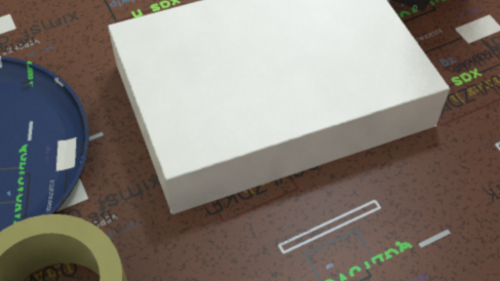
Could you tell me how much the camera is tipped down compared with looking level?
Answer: ~55°.
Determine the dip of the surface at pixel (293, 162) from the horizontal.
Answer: ~90°.
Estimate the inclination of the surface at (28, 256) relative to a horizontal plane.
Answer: ~90°.
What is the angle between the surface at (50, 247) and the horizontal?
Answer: ~90°.
